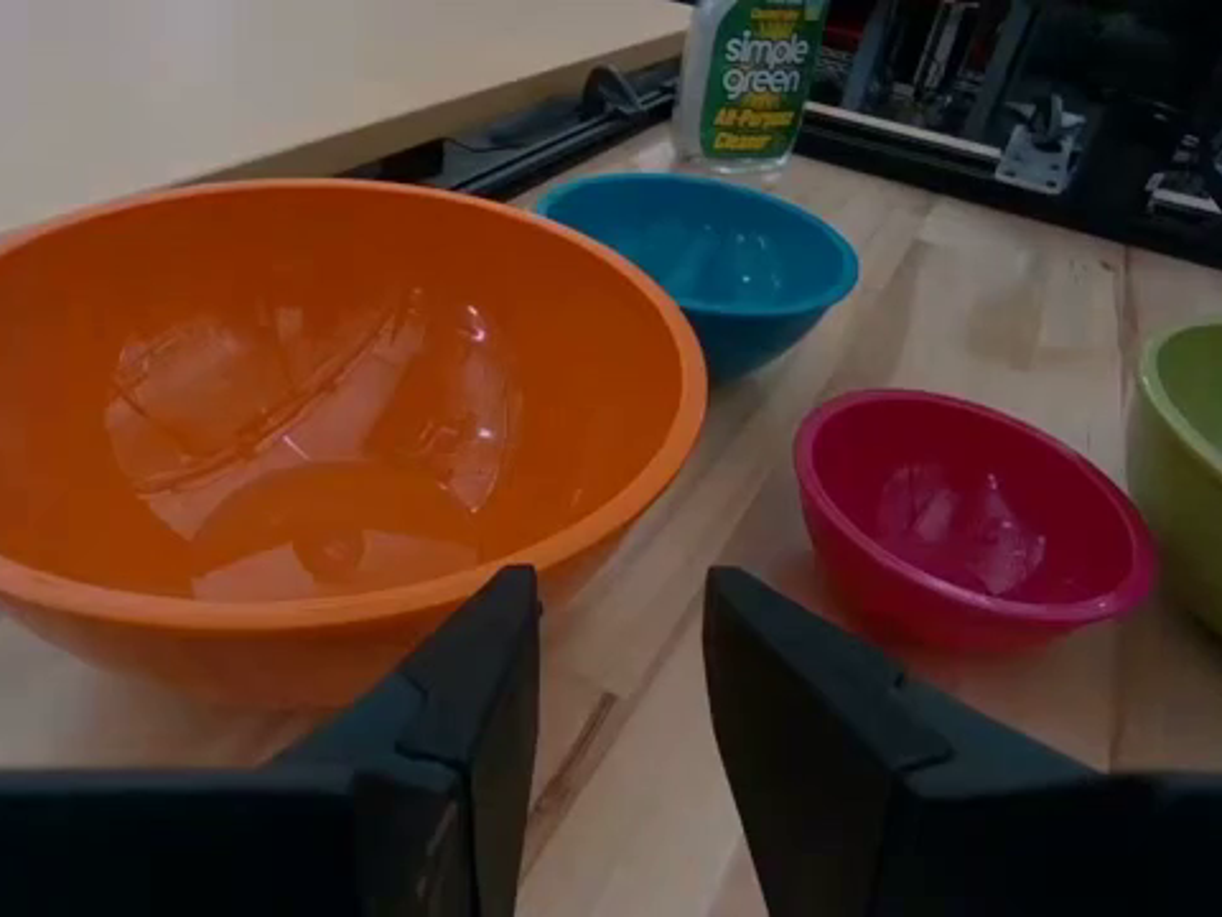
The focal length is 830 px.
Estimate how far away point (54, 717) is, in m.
0.23
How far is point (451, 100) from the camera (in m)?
0.59
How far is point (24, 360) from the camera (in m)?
0.24
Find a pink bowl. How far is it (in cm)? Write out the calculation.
Location: (978, 533)
Endpoints: (805, 519), (1141, 519)
Apparent span = 1141 - 805 = 336 px
Physical span: about 11.4 cm
Depth = focal length * physical span / apparent span = 830 * 11.4 / 336 = 28.2 cm
